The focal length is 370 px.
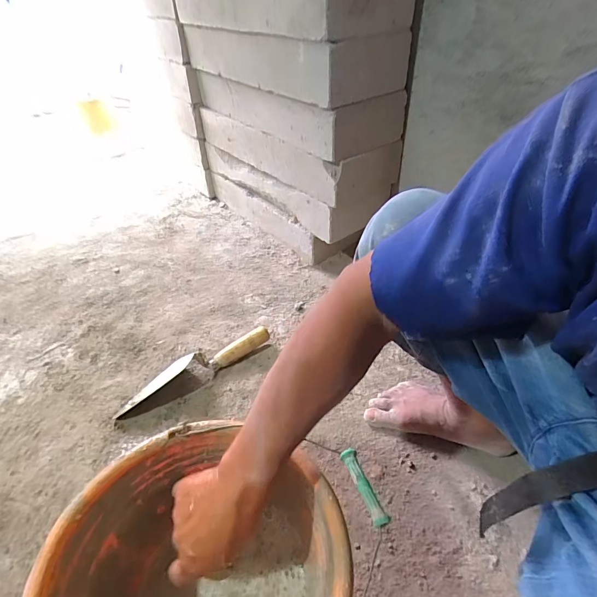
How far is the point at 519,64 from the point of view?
58.6 centimetres

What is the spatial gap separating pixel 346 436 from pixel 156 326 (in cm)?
48.2

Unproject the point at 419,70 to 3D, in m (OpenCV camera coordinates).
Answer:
(0.241, -0.452, 0.730)

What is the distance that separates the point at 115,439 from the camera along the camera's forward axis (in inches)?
24.66

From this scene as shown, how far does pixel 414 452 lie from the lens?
59.0 cm

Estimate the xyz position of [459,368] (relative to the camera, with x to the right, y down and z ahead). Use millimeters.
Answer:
(189, 82, 431)

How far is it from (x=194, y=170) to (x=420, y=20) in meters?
0.816

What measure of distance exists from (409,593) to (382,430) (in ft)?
0.709

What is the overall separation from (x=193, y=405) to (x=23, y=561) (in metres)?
0.297

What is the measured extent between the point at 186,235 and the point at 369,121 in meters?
0.637

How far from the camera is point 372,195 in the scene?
0.850m

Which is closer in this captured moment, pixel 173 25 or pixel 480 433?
pixel 480 433

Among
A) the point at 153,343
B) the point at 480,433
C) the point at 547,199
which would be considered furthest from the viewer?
the point at 153,343

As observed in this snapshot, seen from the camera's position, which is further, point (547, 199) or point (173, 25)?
point (173, 25)

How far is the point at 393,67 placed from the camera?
0.699 m

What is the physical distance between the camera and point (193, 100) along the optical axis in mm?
1076

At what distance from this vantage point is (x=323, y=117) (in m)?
0.676

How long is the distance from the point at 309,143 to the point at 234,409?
54.2 centimetres

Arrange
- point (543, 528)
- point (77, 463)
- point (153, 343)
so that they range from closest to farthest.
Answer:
1. point (543, 528)
2. point (77, 463)
3. point (153, 343)

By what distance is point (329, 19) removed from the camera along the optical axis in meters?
0.568

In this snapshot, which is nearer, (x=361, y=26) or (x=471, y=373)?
(x=471, y=373)

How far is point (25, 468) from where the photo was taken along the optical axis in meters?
0.597

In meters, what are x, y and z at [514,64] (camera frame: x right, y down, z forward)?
(0.347, -0.376, 0.591)
